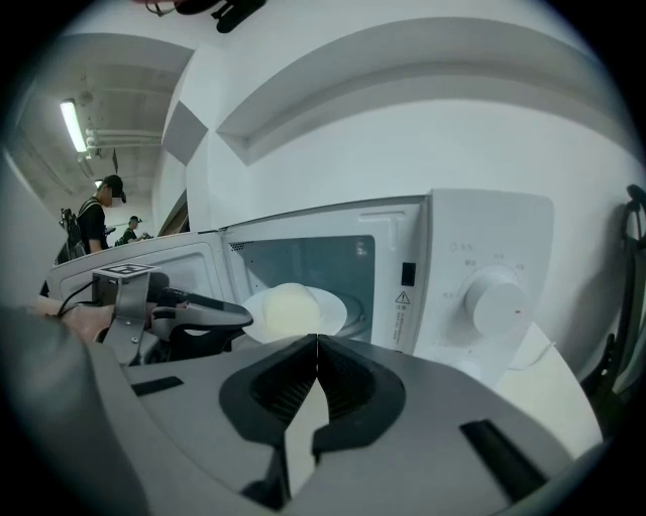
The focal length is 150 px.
The distance from the camera to the spot at 218,189 exceeds that to the spot at 339,249 by 9.2 cm.
The distance from the camera to the spot at 304,263 exceeds that to the spot at 388,228 by 37.2 cm.
The distance from the camera to the spot at 233,265 exceeds that to the spot at 460,311 by 20.5 cm.
